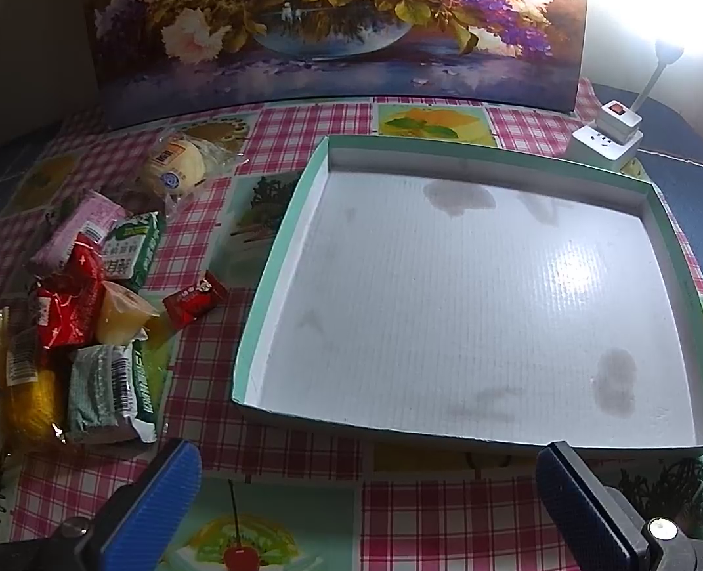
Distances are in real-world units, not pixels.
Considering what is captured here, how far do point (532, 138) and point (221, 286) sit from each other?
1.074ft

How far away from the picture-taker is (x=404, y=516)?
0.178 meters

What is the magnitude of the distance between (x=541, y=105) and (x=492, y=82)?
6.5cm

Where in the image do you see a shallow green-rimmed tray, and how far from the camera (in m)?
[679,256], 0.236 m

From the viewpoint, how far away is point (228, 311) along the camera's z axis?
0.859 feet

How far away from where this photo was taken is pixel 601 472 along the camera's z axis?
0.178 metres

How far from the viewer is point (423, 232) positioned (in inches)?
11.31

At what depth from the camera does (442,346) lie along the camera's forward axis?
0.762 feet

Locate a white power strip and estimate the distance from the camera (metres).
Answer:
(610,138), 0.318 metres

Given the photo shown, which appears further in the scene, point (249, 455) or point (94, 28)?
point (94, 28)

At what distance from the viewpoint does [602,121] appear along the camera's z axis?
317 mm

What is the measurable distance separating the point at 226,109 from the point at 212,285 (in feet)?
0.920

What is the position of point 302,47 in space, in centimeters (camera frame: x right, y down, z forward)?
(-5.5, -26.4, 38.9)

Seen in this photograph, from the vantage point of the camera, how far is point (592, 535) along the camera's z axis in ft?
0.203

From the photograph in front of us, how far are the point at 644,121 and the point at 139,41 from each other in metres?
0.650

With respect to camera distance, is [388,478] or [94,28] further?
[94,28]

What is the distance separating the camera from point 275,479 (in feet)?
0.638

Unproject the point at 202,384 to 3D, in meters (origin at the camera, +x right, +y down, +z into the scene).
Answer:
(-0.092, 0.059, 0.232)

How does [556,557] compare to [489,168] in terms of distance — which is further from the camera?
[489,168]
